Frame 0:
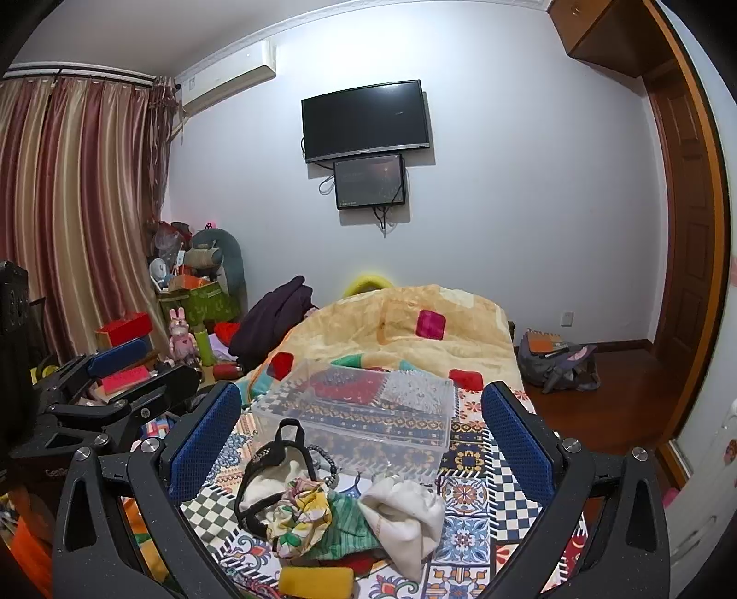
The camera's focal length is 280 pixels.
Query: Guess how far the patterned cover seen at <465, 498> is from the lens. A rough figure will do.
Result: Around 11 inches.
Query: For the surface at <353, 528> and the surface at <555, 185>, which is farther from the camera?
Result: It's the surface at <555, 185>.
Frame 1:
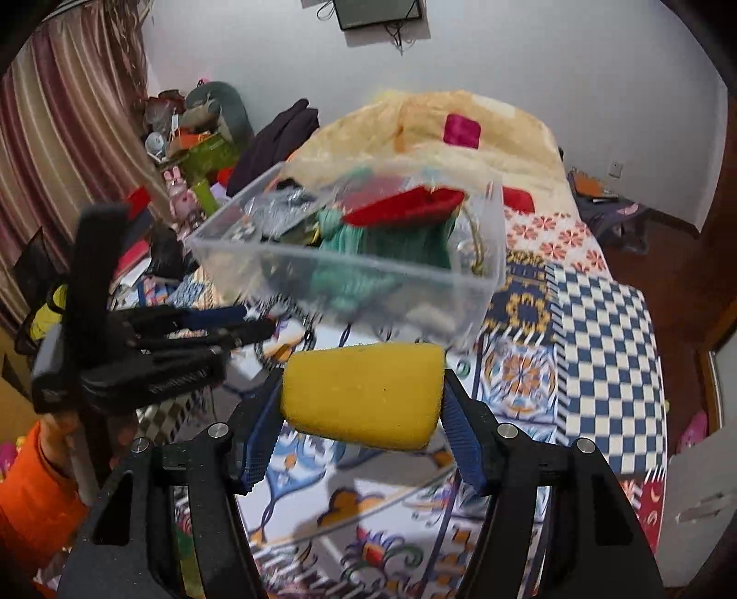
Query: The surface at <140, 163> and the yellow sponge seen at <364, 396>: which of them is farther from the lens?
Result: The surface at <140, 163>, by depth.
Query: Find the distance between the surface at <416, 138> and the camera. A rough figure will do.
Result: About 22 inches from the camera.
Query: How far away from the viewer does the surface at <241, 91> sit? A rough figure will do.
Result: I'd estimate 51 inches.
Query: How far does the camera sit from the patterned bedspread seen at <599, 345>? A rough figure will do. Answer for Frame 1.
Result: Maybe 7 inches.
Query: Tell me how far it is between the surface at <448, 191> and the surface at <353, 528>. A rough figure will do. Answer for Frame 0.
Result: Approximately 62 inches.
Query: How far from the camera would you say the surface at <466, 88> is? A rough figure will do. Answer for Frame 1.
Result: 40 inches.
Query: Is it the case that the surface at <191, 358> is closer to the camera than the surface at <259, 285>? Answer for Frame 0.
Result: Yes.
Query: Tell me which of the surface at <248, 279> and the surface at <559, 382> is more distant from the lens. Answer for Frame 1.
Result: It's the surface at <248, 279>.
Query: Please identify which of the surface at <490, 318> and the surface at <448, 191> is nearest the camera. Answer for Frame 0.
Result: The nearer one is the surface at <490, 318>.
